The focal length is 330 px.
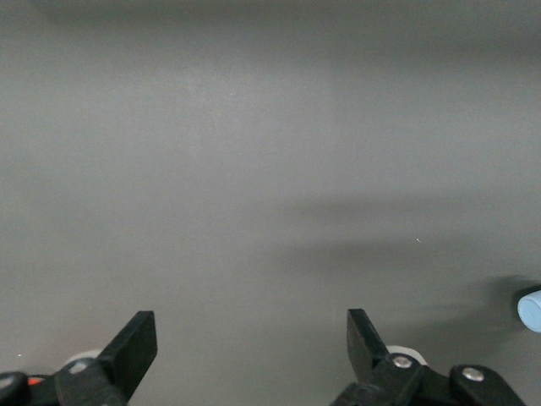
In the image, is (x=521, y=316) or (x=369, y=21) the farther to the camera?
(x=521, y=316)

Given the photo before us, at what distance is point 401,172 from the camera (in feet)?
1.660

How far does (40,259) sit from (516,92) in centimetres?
80.1

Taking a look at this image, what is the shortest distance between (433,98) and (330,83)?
15.5cm

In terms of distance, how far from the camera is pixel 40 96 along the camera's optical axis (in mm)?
497

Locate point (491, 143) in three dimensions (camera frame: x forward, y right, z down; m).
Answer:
(0.494, 0.332, -0.096)

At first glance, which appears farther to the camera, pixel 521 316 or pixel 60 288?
pixel 60 288

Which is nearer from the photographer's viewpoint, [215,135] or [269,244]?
[215,135]

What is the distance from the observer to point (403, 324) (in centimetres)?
55.9

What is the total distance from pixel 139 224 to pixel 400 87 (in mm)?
459

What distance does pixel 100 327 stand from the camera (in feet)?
1.888

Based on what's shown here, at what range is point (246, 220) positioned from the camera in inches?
20.79

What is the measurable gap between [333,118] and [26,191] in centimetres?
50.5

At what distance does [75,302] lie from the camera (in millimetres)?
567

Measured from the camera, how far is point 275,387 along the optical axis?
59.1cm

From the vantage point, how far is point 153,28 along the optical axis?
18.65 inches

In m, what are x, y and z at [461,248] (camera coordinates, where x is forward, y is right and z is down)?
(0.529, 0.307, 0.068)

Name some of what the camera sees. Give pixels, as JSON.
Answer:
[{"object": "cup", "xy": [531, 309]}]
